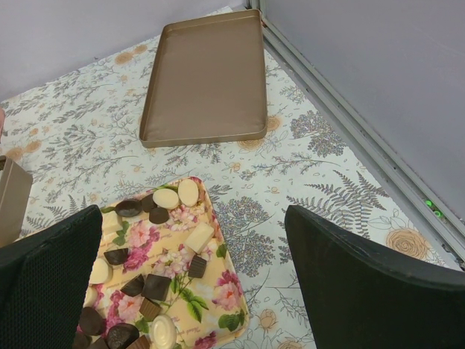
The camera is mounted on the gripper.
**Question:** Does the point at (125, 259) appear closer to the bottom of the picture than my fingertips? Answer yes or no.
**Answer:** yes

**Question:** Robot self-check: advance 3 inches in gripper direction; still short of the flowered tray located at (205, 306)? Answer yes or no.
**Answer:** no

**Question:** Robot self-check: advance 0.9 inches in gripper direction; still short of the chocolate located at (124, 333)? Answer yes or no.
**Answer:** no

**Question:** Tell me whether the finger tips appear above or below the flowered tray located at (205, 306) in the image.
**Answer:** above

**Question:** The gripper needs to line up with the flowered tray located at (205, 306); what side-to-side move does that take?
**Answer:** right by 1.1 centimetres

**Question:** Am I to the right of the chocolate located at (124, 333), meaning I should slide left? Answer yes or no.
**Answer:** yes

